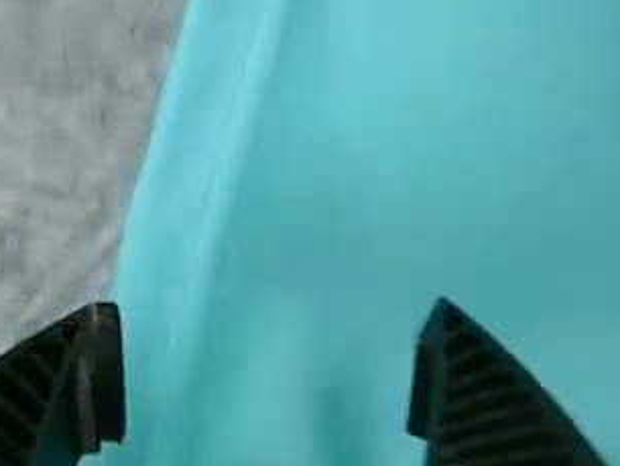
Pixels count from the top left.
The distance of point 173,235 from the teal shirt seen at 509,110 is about seven centimetres.
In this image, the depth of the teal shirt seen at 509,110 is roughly eighteen centimetres.
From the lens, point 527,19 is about seventeen centimetres away.
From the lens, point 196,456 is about eighteen centimetres away.
